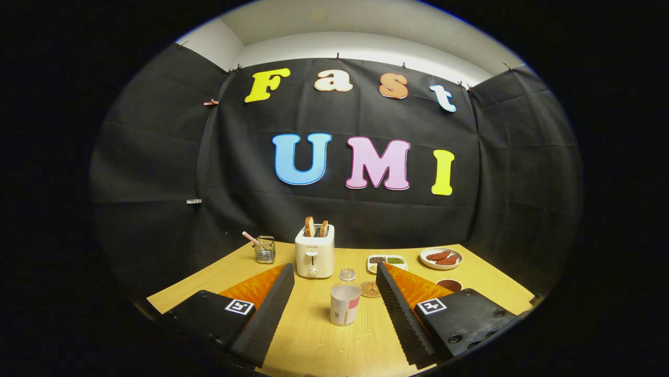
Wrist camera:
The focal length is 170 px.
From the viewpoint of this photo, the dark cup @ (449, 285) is 316 mm away.
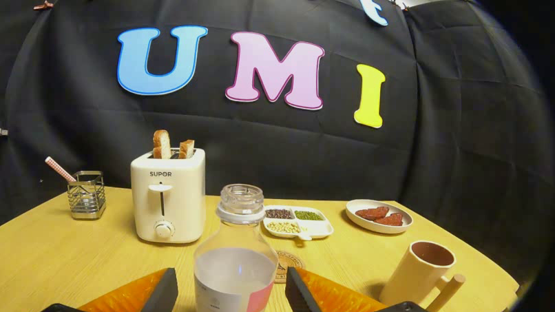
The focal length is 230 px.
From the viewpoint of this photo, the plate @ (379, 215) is 562 mm away.
